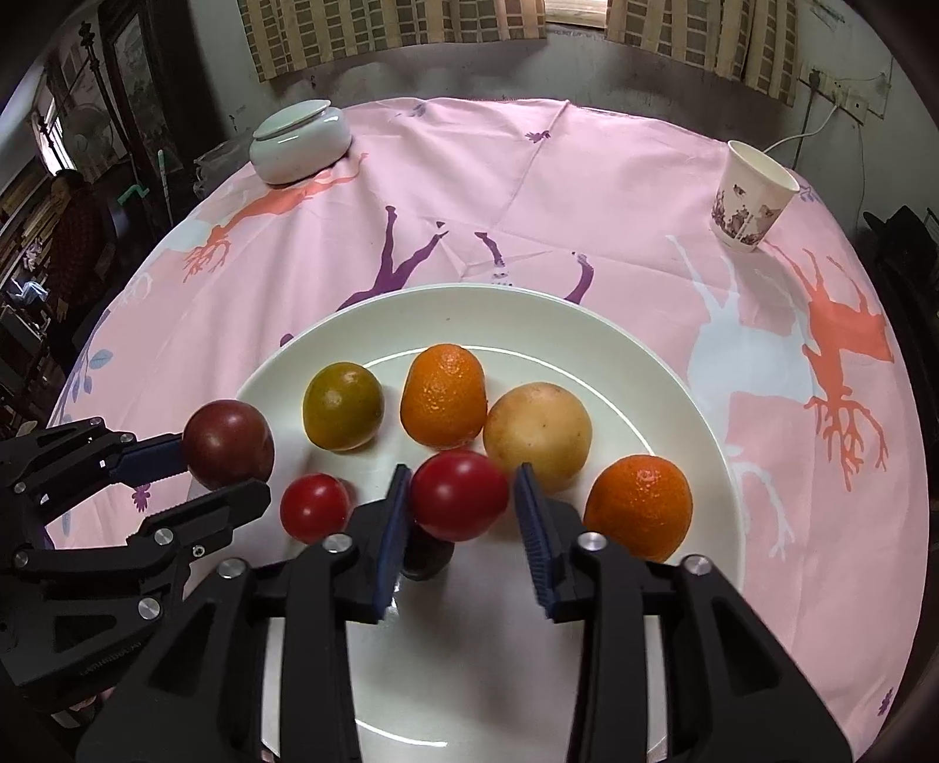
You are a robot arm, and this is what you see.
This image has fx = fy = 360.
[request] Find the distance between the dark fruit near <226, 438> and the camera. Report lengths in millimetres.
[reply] About 108 mm.
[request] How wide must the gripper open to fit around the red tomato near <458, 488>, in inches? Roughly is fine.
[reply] About 1 in.
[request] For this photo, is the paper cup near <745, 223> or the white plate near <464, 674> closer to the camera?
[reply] The white plate.
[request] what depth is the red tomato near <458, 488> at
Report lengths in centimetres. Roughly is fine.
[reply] About 11 cm.
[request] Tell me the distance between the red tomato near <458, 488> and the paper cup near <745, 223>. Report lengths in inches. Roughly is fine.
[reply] About 12 in.
